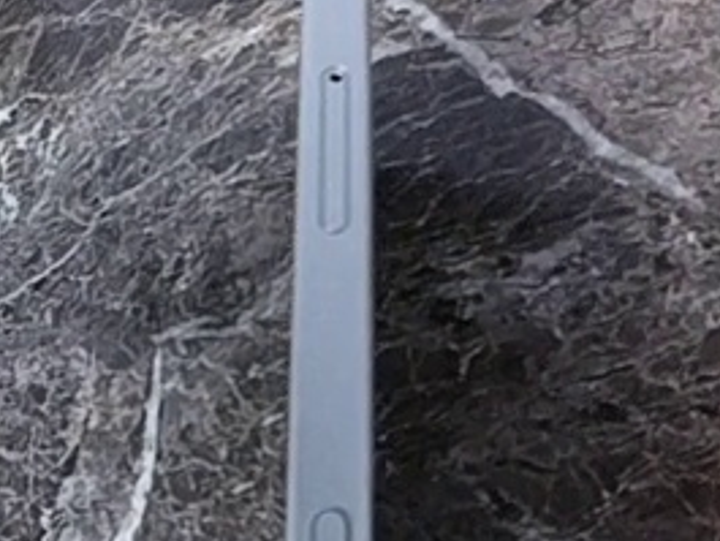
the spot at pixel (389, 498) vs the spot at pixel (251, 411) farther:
The spot at pixel (251, 411)
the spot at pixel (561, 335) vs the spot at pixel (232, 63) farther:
The spot at pixel (232, 63)
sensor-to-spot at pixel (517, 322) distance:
5.6 in
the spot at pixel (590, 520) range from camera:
4.9 in
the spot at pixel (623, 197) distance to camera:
5.5 in
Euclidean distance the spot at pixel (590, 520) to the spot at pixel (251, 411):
2.6 in
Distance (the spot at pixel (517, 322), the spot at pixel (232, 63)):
3.8 in
